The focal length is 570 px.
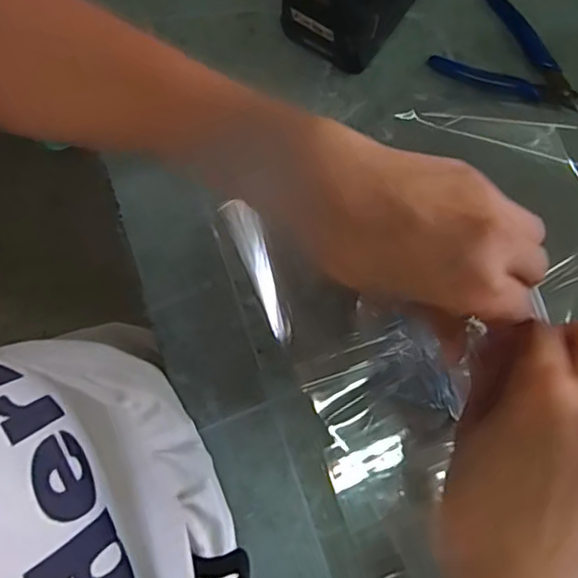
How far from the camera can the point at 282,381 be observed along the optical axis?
0.43m

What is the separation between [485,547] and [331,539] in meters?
0.22

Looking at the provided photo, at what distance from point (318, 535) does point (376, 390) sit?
0.332 feet

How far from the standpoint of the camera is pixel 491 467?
0.21m

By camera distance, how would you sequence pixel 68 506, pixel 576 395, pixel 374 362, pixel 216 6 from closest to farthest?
pixel 576 395
pixel 68 506
pixel 374 362
pixel 216 6

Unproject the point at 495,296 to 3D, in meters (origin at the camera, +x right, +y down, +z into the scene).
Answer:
(0.078, 0.003, 0.209)

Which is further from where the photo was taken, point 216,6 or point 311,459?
point 216,6

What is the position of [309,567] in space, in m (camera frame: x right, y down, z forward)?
(0.017, 0.180, 0.407)

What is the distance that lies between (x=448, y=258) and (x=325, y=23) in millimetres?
273

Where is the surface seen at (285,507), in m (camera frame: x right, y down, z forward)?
(0.001, 0.144, 0.414)

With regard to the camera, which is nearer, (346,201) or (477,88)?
(346,201)

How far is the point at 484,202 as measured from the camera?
21.0cm

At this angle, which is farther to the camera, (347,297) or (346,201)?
(347,297)

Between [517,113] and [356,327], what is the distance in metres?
0.21

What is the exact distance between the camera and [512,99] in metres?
0.42

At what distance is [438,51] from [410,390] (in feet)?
0.88

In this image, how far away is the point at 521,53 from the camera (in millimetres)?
427

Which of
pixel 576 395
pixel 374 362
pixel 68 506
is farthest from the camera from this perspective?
pixel 374 362

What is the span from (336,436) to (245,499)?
7.2 cm

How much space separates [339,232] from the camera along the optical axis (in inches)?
8.41

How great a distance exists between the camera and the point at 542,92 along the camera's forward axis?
41.6cm

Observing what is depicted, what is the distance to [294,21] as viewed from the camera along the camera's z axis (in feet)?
1.37

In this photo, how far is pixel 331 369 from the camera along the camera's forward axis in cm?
42.2
